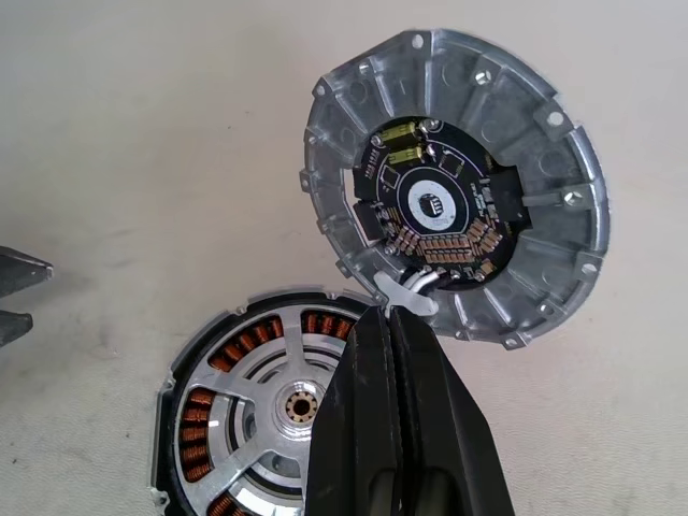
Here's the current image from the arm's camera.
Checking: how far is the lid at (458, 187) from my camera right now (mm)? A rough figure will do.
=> 114 mm.
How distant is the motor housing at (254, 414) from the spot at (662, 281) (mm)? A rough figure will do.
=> I'd say 192 mm.
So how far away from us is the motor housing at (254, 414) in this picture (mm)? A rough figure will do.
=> 132 mm.
